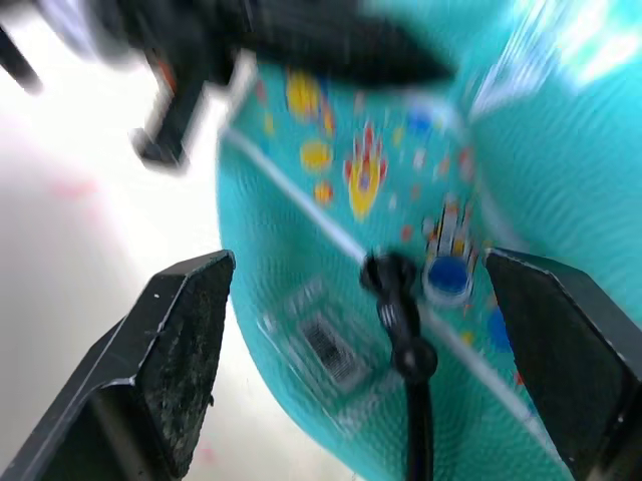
depth reading for point column 120, row 28 ... 12 centimetres
point column 170, row 119/point column 557, row 293 farther from lens ... point column 170, row 119
sensor-to-point column 377, row 235 distance ... 14 centimetres
point column 421, row 92 ↔ point column 325, row 273 distance ... 7 centimetres
sensor-to-point column 371, row 66 distance ... 12 centimetres
measured depth of point column 421, row 92 ... 12 centimetres
